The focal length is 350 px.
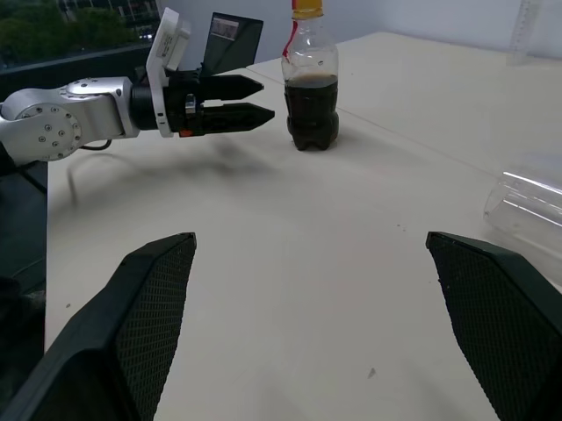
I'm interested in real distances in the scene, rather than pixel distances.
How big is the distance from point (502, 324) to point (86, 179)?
0.451 metres

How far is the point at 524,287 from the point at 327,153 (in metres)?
0.351

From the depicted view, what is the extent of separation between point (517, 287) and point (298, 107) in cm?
34.7

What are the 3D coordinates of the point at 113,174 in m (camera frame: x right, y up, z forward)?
(-0.195, 0.040, 0.424)

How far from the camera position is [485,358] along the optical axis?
0.246 ft

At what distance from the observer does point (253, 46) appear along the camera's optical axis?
89.9 cm

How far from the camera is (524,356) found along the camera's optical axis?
6.3 centimetres

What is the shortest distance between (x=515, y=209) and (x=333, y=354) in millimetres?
173

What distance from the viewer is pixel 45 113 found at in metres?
0.325

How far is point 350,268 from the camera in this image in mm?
262

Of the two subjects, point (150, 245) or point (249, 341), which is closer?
point (150, 245)

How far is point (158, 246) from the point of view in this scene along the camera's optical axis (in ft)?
0.278

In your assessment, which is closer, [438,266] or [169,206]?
[438,266]

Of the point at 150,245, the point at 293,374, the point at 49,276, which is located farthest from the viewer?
the point at 49,276

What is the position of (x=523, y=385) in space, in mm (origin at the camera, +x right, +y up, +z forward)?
(46, -33, 64)

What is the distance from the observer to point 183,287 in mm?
92

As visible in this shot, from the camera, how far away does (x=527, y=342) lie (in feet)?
0.206

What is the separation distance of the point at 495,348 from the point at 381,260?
19.7 centimetres

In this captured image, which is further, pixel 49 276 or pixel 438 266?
pixel 49 276

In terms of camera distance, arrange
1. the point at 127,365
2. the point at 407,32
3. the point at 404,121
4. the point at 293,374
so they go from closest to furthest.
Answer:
the point at 127,365, the point at 293,374, the point at 404,121, the point at 407,32

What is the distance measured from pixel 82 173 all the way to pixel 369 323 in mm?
388

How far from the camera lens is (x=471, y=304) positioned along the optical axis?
8.0 cm

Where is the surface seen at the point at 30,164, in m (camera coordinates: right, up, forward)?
(-0.240, 0.042, 0.342)
